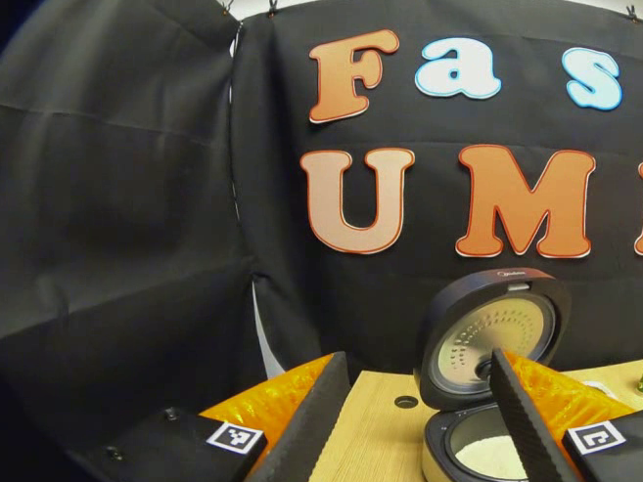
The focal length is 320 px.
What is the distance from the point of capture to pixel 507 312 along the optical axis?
1.117 feet

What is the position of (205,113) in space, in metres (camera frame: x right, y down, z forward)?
(-0.387, -0.420, 0.850)

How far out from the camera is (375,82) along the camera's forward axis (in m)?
0.768

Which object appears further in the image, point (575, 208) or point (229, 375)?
point (229, 375)

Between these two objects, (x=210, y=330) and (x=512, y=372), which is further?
(x=210, y=330)

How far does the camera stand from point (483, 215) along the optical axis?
0.694 m

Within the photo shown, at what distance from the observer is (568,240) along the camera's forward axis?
61.2 cm

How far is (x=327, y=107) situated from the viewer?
2.744 feet

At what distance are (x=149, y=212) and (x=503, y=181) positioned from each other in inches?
34.35

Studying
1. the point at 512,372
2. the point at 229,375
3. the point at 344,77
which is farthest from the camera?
the point at 229,375

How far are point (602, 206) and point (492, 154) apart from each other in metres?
0.349

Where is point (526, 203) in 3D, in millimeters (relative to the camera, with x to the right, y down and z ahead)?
(499, -103, 645)

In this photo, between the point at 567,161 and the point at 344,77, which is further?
the point at 344,77

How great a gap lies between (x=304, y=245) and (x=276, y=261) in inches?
4.59

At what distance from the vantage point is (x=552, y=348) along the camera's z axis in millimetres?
353

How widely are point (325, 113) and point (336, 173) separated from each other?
0.205m

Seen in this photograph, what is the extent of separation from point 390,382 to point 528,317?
0.547 meters

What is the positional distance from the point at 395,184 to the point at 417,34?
527mm

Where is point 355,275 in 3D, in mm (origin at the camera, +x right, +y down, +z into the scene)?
(97, 114, 905)

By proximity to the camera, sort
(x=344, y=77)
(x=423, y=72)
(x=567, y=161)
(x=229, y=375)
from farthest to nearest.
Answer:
(x=229, y=375) > (x=344, y=77) > (x=423, y=72) > (x=567, y=161)

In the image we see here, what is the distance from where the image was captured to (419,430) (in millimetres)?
534

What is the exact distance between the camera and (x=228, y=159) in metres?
0.976

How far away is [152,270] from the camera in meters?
0.667
